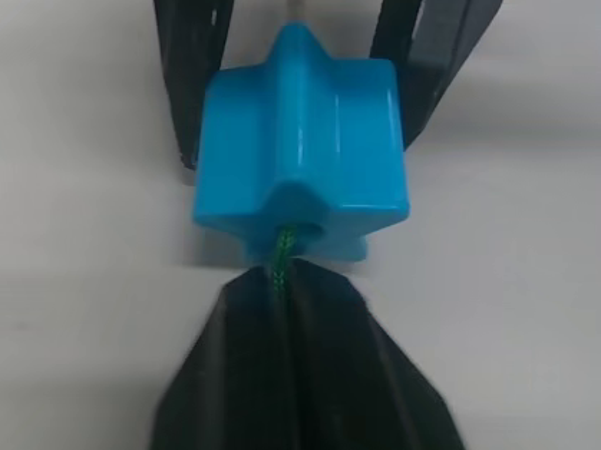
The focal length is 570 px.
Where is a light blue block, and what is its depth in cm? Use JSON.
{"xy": [303, 142], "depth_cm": 8.0}
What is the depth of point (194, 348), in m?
0.076
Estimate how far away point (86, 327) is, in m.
0.099
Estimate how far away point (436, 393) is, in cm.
6.8
